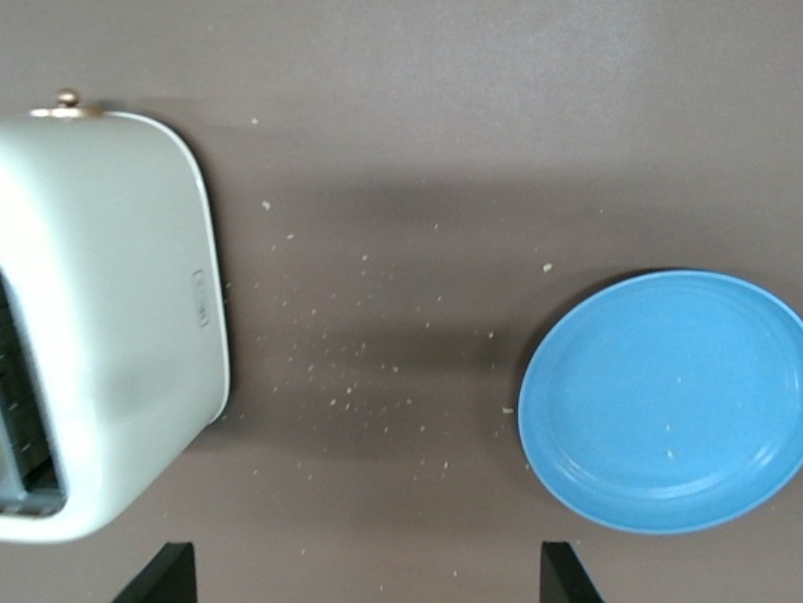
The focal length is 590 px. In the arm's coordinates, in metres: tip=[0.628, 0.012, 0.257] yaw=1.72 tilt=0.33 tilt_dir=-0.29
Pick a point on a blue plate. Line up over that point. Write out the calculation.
Blue plate: pixel (675, 395)
Where the gripper would land: (445, 281)
Error right in the image ≈ 0.162 m
Error up in the image ≈ -0.076 m
Image right, in the arm's axes = (cos(yaw), sin(yaw)) = (cos(1.72), sin(1.72)) = (-0.149, 0.989)
Image up, in the arm's axes = (-sin(yaw), cos(yaw)) = (-0.989, -0.149)
Move = error right × image right + error up × image up = 0.162 × (-0.149, 0.989) + (-0.076) × (-0.989, -0.149) = (0.051, 0.172) m
New position = tip + move = (0.628, 0.012) + (0.051, 0.172) = (0.679, 0.184) m
Distance to move = √(0.051² + 0.172²) = 0.179 m
Lined up before moving (within 0.02 m)? 0.179 ≥ 0.02, so no
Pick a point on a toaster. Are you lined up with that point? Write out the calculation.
Toaster: pixel (68, 260)
Where the gripper would land: (445, 281)
Error right in the image ≈ -0.164 m
Error up in the image ≈ 0.052 m
Image right, in the arm's axes = (cos(yaw), sin(yaw)) = (cos(1.72), sin(1.72)) = (-0.149, 0.989)
Image up, in the arm's axes = (-sin(yaw), cos(yaw)) = (-0.989, -0.149)
Move = error right × image right + error up × image up = -0.164 × (-0.149, 0.989) + 0.052 × (-0.989, -0.149) = (-0.027, -0.170) m
New position = tip + move = (0.628, 0.012) + (-0.027, -0.170) = (0.601, -0.158) m
Distance to move = √((-0.027)² + (-0.170)²) = 0.172 m
Lined up (within 0.02 m)? 0.172 ≥ 0.02, so no
